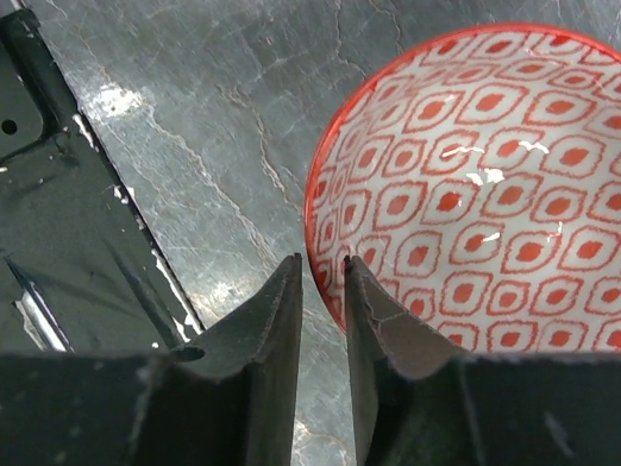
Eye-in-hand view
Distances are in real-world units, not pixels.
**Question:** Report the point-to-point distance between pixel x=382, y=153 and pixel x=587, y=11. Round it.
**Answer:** 5 inches.

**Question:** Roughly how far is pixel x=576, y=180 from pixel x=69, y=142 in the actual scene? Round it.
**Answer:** 8 inches.

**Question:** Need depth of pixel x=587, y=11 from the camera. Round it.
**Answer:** 8 inches.

